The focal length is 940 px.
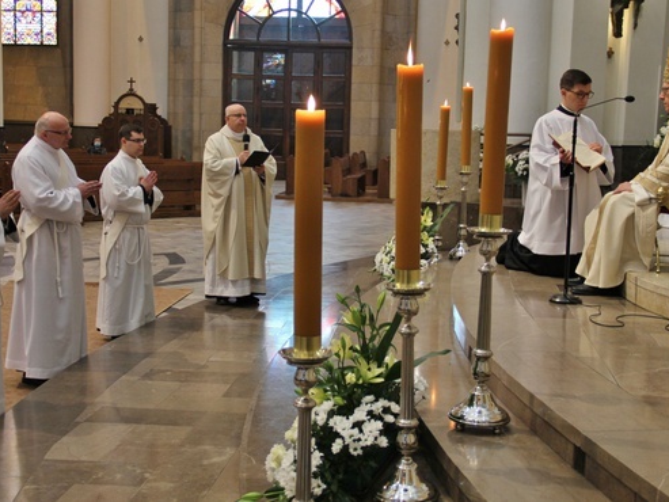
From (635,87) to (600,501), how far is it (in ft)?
30.6

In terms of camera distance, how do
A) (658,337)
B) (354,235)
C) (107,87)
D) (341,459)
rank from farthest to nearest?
(107,87) → (354,235) → (658,337) → (341,459)

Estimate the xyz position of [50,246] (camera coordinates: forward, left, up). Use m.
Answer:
(6.12, 1.85, 0.03)

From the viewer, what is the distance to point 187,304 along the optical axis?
8743 mm

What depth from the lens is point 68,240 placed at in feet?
20.4

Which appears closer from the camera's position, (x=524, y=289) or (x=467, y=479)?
(x=467, y=479)

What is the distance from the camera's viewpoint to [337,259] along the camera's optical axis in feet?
37.5

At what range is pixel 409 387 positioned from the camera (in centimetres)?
276

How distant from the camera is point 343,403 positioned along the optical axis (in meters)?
3.21

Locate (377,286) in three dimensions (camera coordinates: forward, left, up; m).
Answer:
(7.48, -0.34, -0.29)

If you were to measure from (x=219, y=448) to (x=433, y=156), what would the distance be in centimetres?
564

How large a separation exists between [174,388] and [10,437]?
1.05 meters

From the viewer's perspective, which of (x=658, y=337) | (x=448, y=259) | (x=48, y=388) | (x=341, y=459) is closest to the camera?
(x=341, y=459)

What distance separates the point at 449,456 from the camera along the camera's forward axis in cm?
307

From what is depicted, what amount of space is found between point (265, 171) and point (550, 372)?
5.14m

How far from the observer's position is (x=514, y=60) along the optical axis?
34.5 feet

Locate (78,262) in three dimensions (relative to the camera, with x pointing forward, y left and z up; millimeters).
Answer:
(6260, 1714, -77)

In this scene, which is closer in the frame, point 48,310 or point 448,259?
point 48,310

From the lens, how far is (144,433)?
4.74 meters

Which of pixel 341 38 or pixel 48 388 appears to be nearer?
pixel 48 388

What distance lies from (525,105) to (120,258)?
5173 millimetres

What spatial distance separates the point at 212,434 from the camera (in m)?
4.74

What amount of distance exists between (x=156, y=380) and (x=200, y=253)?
648 centimetres
